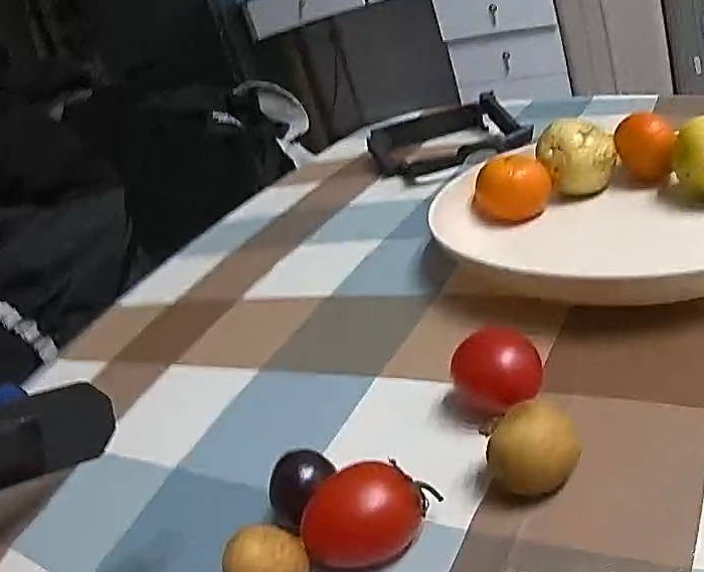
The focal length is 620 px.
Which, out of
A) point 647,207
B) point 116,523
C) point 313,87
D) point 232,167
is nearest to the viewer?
point 116,523

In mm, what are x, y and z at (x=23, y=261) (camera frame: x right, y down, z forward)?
(-407, -53, 695)

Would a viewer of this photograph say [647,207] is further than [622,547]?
Yes

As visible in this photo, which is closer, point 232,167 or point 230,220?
point 230,220

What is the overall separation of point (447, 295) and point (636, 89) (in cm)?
166.5

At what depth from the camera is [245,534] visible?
16.2 centimetres

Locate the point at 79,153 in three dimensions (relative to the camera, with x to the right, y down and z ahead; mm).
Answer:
(-360, -193, 757)

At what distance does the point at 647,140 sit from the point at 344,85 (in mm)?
2322

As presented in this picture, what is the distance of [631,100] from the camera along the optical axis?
553 mm

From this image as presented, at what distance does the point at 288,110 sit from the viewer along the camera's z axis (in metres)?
1.189

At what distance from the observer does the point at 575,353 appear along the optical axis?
0.226 m

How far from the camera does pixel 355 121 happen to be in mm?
2585

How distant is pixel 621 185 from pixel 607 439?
0.714 ft

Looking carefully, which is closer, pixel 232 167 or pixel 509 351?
pixel 509 351

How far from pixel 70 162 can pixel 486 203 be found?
61.4 cm

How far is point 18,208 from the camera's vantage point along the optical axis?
28.20 inches

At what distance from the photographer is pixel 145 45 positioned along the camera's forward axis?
7.301 feet

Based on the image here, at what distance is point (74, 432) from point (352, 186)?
395mm

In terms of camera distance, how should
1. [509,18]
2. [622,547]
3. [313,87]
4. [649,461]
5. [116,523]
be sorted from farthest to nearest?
1. [313,87]
2. [509,18]
3. [116,523]
4. [649,461]
5. [622,547]

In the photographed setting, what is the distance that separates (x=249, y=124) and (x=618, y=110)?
2.225ft

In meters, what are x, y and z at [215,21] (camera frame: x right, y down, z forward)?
(-0.503, -0.970, 2.050)

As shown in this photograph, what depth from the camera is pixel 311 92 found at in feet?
7.893

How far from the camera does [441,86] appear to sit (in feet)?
7.850
